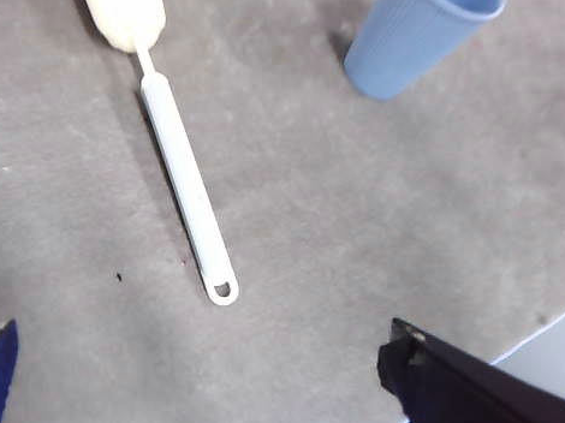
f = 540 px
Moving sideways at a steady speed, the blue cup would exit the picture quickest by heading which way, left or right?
Right.
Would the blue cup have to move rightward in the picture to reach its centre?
No.
